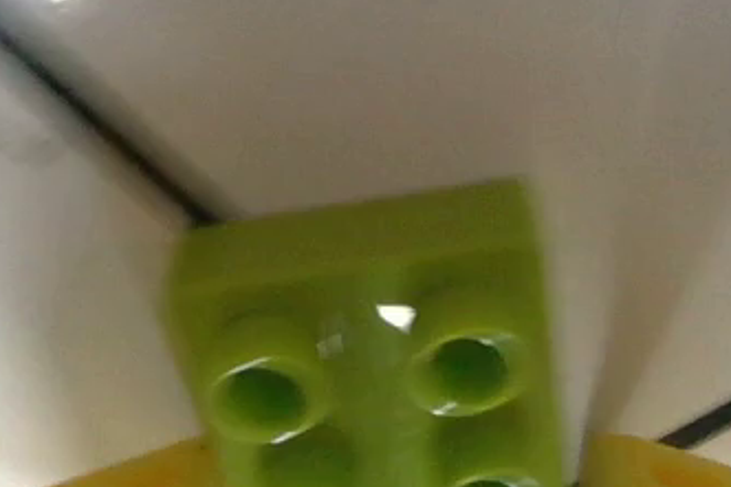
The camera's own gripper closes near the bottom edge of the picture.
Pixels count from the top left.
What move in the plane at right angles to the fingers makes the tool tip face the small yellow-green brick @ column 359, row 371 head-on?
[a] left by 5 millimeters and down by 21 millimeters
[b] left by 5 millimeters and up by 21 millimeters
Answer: b
